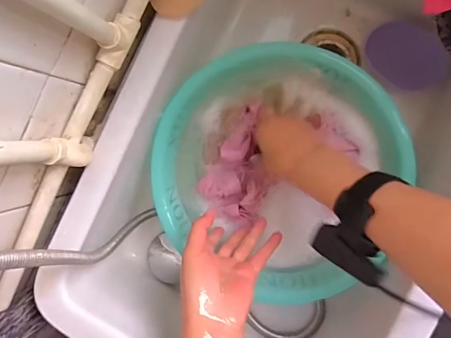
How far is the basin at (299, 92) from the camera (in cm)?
52.2
